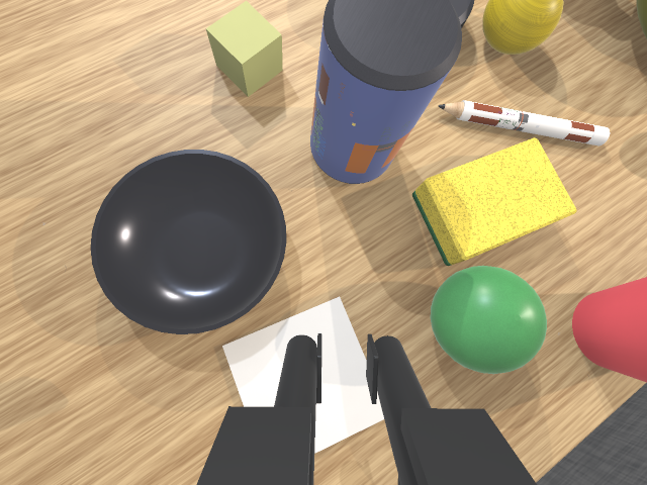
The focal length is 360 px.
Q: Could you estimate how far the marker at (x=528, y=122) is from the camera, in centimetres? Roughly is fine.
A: 29
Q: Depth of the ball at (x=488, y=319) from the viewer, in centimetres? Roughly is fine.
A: 20
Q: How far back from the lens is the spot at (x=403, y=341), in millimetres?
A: 254
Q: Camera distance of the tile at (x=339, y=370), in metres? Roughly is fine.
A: 0.24
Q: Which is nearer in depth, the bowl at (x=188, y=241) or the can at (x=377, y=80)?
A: can
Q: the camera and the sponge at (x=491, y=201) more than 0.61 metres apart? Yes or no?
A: no
